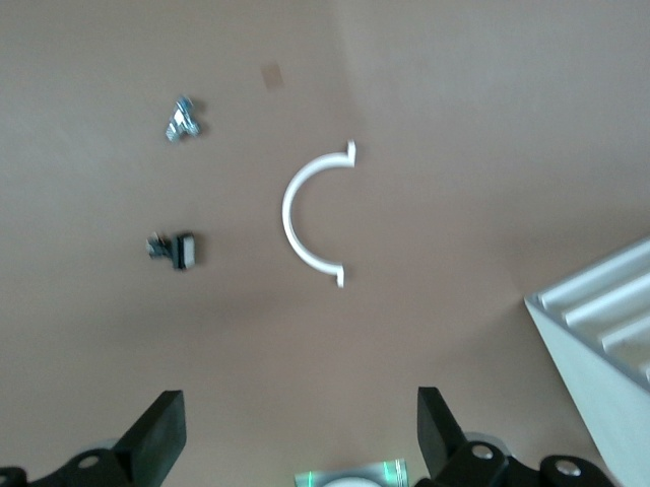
<question>Range to the white curved clip?
A. 25.7 cm B. 52.9 cm C. 108.7 cm</question>
<answer>B</answer>
<question>What's the lateral misalignment of the white curved clip relative to the jaws?</question>
<answer>Right 1.3 cm</answer>
<question>Up-down offset from the TCP line to the white curved clip, per the wrist camera?
A. up 14.5 cm B. down 14.5 cm</question>
<answer>A</answer>
